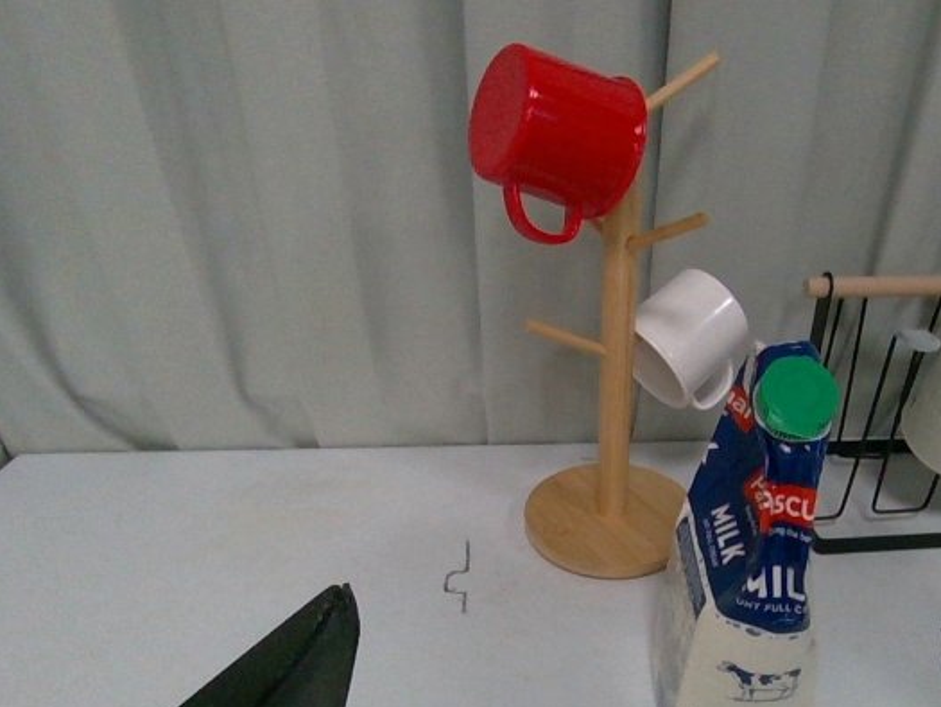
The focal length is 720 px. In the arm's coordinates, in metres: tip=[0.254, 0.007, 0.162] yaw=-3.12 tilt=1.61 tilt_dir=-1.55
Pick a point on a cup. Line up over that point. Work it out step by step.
Cup: pixel (689, 323)
Going straight down, the gripper lands: below the image
Gap right in the image ≈ 0.069 m
Gap up in the image ≈ 0.351 m
Image right, in the arm's axes = (cos(yaw), sin(yaw)) = (cos(-3.12), sin(-3.12)) = (-1.000, -0.022)
Image up, in the arm's axes = (-sin(yaw), cos(yaw)) = (0.022, -1.000)
Move = gap right × image right + gap up × image up = 0.069 × (-1.000, -0.022) + 0.351 × (0.022, -1.000) = (-0.061, -0.353) m
New position = tip + move = (0.254, 0.007) + (-0.061, -0.353) = (0.193, -0.346) m
Distance to move = √((-0.061)² + (-0.353)²) = 0.358 m
Lined up before moving (within 0.02 m)? 0.358 ≥ 0.02, so no
